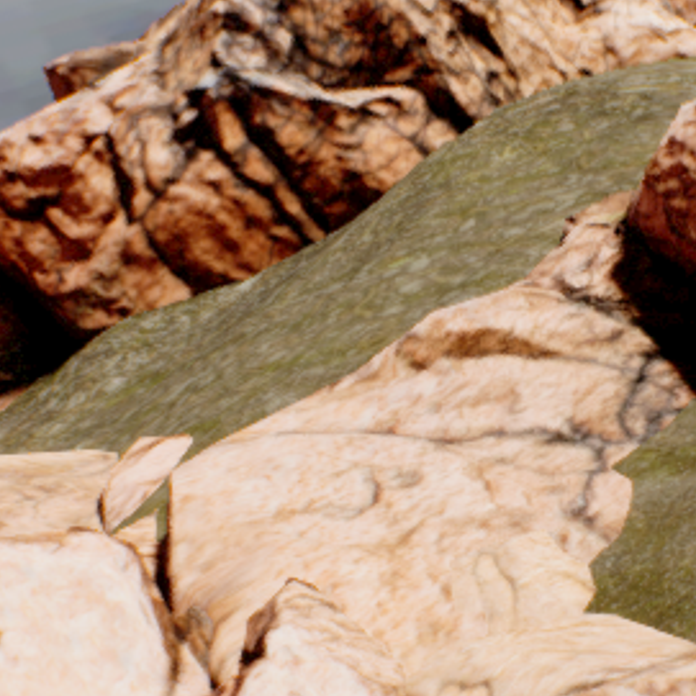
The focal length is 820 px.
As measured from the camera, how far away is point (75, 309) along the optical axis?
145 ft

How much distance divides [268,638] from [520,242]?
633 inches

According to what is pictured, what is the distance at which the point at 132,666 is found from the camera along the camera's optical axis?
30.1 feet

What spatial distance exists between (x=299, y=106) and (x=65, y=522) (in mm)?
26882

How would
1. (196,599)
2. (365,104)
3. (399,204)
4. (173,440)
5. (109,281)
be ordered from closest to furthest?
1. (196,599)
2. (173,440)
3. (399,204)
4. (365,104)
5. (109,281)

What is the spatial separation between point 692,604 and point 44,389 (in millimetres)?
39546

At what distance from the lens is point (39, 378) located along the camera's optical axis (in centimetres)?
4650

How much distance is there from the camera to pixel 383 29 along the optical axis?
41.4m

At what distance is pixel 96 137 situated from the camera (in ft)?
148

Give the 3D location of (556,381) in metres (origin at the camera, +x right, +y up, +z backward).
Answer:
(3.68, -0.59, -13.96)

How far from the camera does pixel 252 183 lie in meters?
41.4

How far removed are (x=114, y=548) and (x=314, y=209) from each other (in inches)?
1274

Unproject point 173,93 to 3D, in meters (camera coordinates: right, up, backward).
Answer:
(-8.09, 12.38, -43.75)

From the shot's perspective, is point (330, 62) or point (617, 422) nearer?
point (617, 422)

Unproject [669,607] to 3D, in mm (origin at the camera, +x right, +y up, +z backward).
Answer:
(3476, -2815, -8274)

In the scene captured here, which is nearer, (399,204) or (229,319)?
(399,204)

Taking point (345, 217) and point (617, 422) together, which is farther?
point (345, 217)

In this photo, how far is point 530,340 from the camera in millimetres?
14784

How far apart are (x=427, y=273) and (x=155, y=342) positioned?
18.8 metres

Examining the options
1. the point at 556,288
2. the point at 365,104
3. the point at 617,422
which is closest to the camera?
the point at 617,422

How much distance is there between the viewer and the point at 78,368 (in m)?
40.9

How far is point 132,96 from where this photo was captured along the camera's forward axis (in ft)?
148

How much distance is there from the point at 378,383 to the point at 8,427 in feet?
93.3
